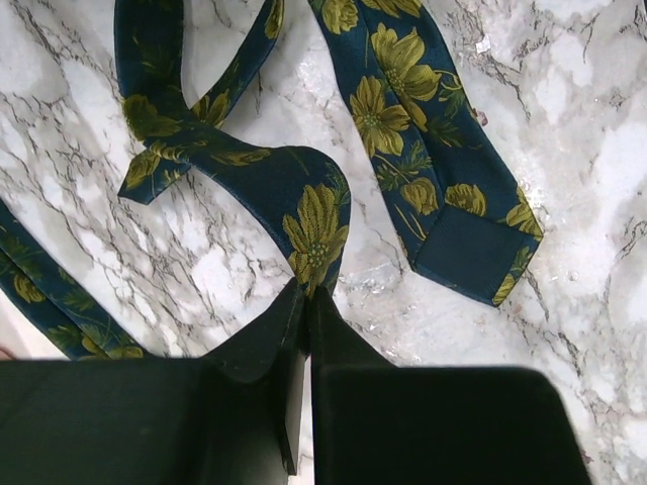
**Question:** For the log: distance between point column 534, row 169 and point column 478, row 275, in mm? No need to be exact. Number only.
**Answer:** 64

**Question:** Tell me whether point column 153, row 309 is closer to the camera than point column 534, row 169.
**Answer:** No.

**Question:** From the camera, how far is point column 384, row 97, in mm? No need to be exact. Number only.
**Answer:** 196

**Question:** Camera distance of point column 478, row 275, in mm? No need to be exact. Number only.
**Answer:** 213

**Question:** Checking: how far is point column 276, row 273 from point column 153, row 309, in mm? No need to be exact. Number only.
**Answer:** 91

